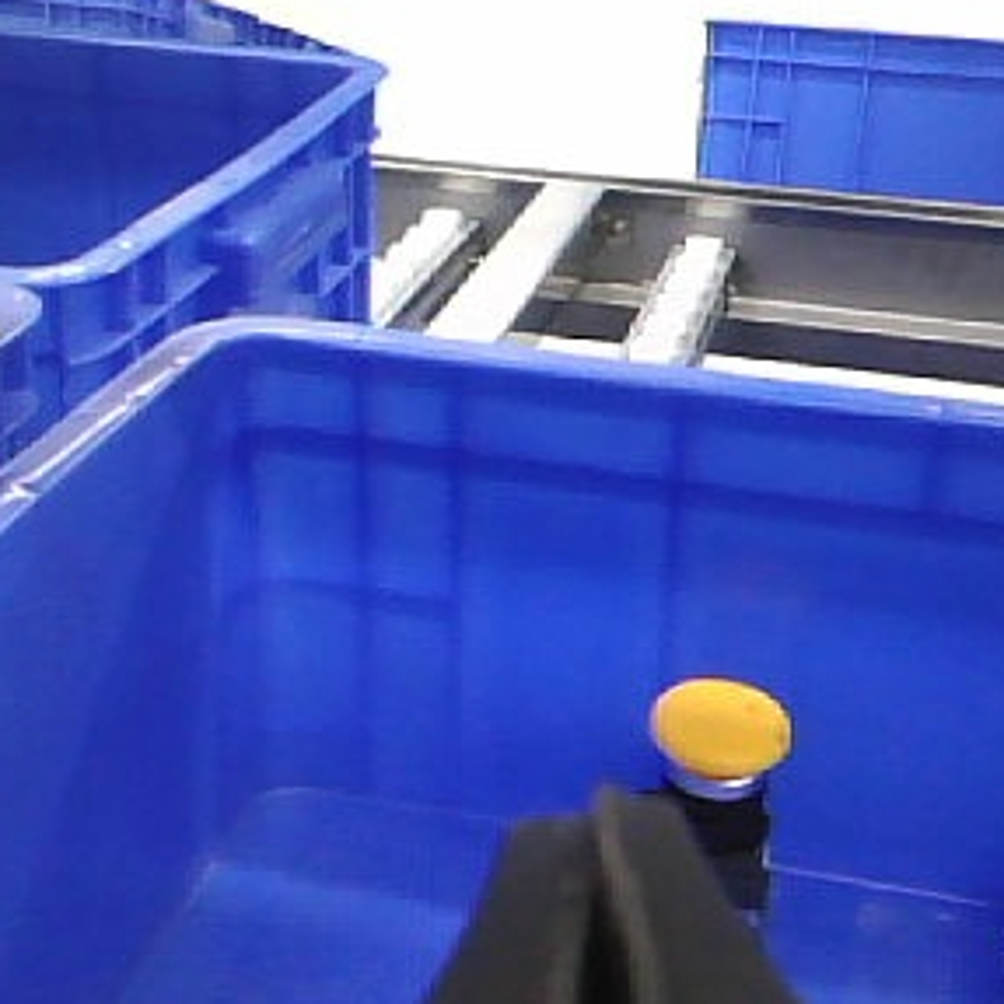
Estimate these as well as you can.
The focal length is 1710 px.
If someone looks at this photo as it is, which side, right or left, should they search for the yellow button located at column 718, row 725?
right

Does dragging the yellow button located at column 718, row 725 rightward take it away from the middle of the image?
yes

